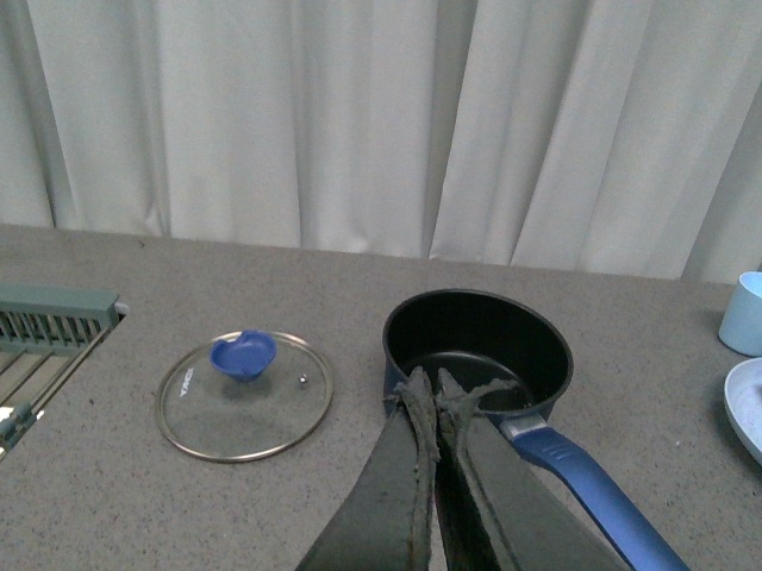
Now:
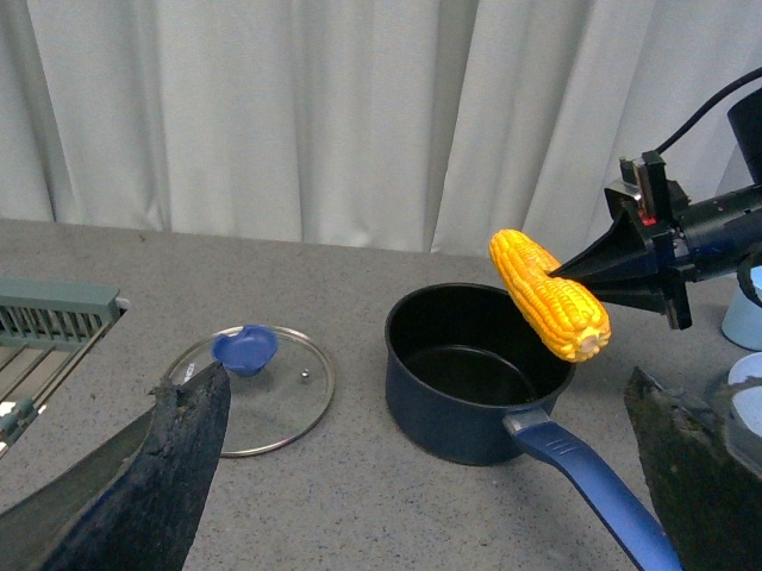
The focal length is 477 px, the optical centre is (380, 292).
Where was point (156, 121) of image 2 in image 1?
[156, 127]
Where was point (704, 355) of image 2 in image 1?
[701, 360]
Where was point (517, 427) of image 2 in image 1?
[514, 433]
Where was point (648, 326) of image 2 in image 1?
[645, 332]
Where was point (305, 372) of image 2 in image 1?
[303, 378]
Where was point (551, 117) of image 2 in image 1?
[549, 124]
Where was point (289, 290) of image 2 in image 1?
[288, 296]
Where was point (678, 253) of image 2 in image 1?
moved
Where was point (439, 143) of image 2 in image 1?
[438, 149]
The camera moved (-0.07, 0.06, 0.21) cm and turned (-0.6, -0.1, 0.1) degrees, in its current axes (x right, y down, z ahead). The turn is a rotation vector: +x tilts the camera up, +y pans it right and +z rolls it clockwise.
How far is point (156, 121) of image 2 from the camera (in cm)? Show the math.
In image 1: (156, 127)
Lens distortion: small
Corrected for the turn = (156, 127) rotated by (0.6, 0.1, -0.1) degrees = (156, 122)
Disparity in y = 122 − 121 = 1 px, too small to triangulate
Depth ≈ 65.4 cm
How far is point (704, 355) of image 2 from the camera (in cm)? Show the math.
In image 1: (701, 360)
Lens distortion: small
Corrected for the turn = (701, 360) rotated by (0.6, 0.1, -0.1) degrees = (702, 354)
Disparity in x = 702 − 704 = -2 px, too small to triangulate
Depth ≈ 56.8 cm
